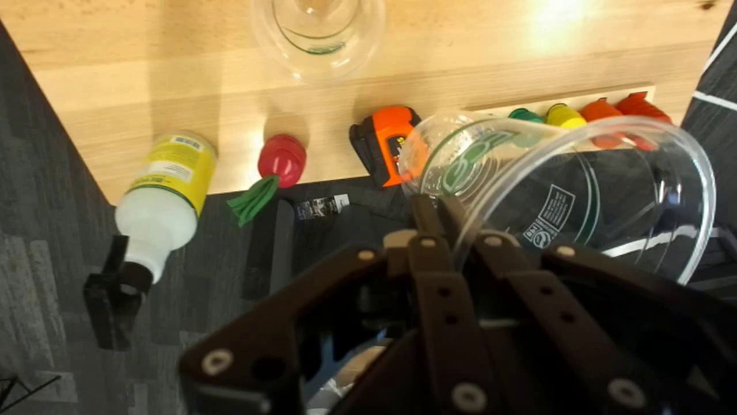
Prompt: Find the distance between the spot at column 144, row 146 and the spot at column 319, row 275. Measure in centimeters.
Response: 44.5cm.

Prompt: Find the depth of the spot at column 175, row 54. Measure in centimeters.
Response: 41.5cm.

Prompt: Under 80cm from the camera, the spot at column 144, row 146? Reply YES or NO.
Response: YES.

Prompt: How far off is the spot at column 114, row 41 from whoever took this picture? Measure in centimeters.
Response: 40.2cm.

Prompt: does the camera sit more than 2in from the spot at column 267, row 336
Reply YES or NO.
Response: YES.

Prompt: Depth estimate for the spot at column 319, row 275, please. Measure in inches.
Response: 4.3in.

